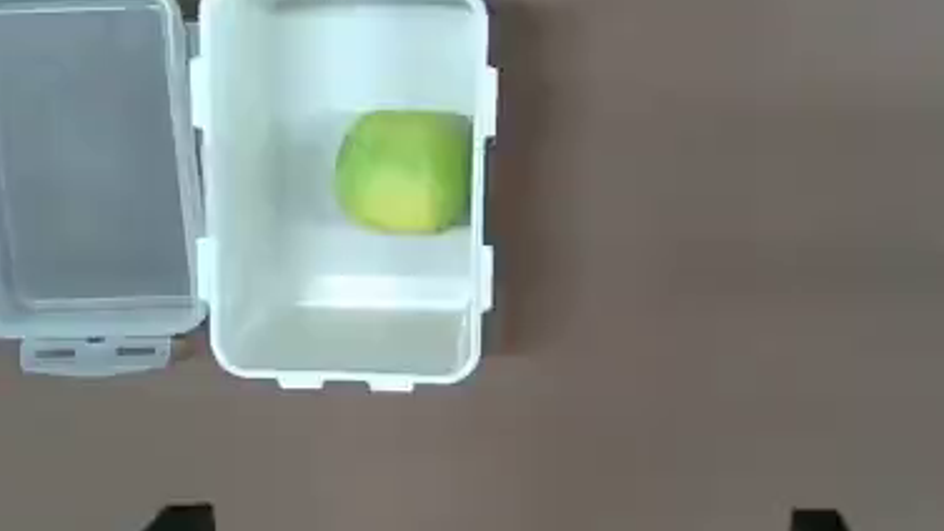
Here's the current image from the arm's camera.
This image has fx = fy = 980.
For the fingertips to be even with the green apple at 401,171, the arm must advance 38 centimetres.
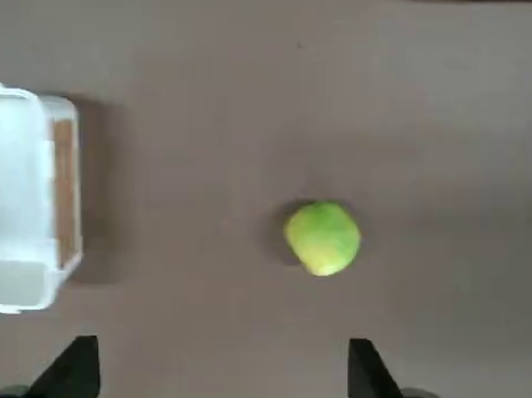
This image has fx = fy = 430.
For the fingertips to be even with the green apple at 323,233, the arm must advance 30 centimetres.
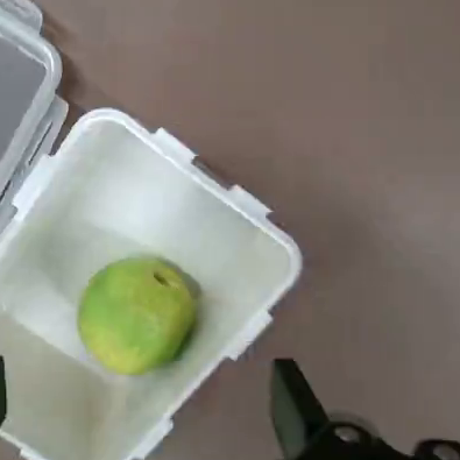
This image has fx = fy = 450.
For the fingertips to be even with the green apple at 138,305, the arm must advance 13 centimetres.
